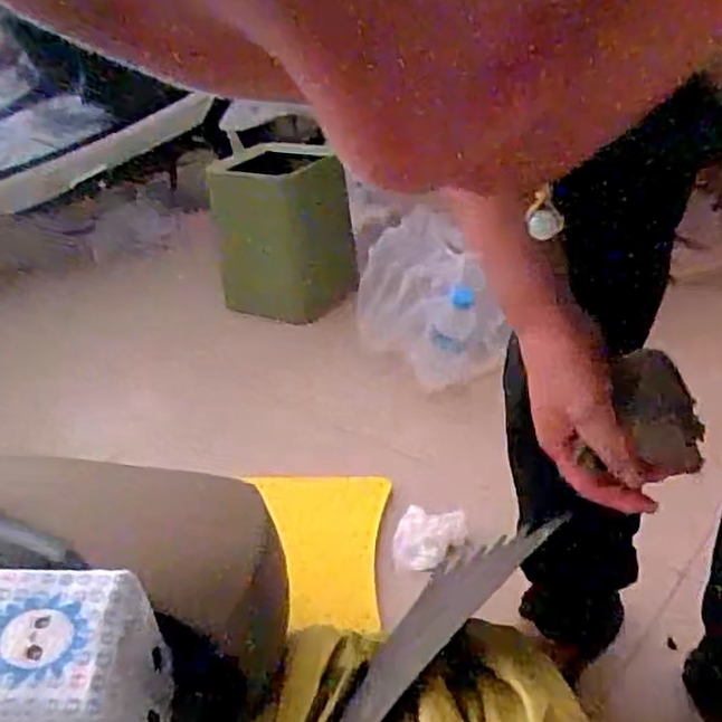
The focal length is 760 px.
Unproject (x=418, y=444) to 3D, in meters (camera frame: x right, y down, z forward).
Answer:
(0.097, 0.141, 1.282)

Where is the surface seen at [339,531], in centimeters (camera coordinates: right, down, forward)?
(-2.6, 20.5, 91.3)

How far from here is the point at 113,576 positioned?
1.802 feet

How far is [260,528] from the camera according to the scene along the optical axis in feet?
2.605

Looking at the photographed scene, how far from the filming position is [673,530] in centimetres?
89.8

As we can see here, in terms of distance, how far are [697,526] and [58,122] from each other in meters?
1.570

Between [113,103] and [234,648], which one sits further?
[113,103]

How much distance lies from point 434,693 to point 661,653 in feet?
1.358

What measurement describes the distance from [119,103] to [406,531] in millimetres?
1378

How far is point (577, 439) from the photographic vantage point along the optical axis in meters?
0.463

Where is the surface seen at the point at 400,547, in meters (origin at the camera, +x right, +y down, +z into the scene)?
(0.050, 0.233, 0.948)

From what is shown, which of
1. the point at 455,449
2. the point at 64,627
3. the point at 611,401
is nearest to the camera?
the point at 611,401

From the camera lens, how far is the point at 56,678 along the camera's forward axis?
18.88 inches

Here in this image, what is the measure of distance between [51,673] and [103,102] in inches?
64.15

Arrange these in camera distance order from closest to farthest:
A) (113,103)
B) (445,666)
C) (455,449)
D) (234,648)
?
(445,666), (234,648), (455,449), (113,103)

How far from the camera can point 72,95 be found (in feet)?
5.842

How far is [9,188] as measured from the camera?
1.635m

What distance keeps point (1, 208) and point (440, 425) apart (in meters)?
1.045

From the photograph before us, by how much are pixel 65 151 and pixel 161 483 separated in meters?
1.229

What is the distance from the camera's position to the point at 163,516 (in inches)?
29.86

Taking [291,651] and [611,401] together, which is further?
[291,651]

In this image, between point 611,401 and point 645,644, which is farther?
point 645,644

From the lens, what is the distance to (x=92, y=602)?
1.731 feet
